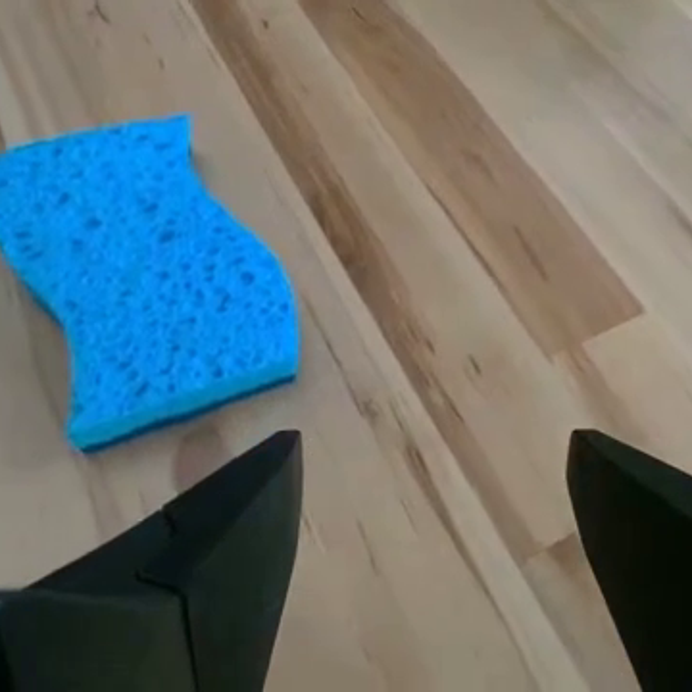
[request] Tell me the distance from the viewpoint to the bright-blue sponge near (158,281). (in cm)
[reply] That's 18 centimetres.
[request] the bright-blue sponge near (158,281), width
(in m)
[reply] Approximately 0.06 metres.
